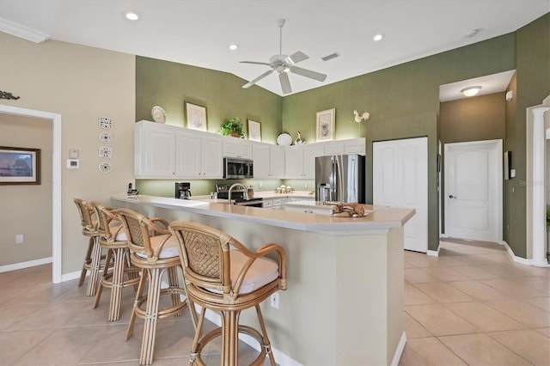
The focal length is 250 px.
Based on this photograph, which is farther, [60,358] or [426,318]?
[426,318]

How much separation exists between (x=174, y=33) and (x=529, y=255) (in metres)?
6.14

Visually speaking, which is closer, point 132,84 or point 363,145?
point 132,84

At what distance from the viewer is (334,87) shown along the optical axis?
598cm

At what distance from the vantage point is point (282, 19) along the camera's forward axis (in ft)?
10.6

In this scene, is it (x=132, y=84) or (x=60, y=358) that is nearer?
(x=60, y=358)

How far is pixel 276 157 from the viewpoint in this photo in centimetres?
621

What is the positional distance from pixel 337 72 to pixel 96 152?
460 centimetres

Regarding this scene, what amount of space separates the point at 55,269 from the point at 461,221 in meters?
7.46

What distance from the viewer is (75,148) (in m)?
3.40

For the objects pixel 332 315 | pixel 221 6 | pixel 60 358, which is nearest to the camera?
pixel 332 315

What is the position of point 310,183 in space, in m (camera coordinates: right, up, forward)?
(0.89, -0.01, 6.34)

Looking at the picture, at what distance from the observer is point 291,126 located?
677cm

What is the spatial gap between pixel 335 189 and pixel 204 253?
153 inches

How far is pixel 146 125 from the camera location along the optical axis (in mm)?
3811

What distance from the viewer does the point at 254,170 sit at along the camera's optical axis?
223 inches

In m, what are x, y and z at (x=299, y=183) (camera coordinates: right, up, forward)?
(0.63, -0.01, 6.53)

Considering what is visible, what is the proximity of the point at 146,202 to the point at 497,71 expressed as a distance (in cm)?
564

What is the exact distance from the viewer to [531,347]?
196cm

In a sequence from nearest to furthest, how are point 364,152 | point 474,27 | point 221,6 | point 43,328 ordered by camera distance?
point 43,328 → point 221,6 → point 474,27 → point 364,152

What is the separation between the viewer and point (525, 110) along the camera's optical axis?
3.95 metres

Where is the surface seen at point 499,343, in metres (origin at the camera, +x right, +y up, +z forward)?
(1.80, -1.28, 2.02)

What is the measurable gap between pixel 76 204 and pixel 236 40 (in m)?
3.07
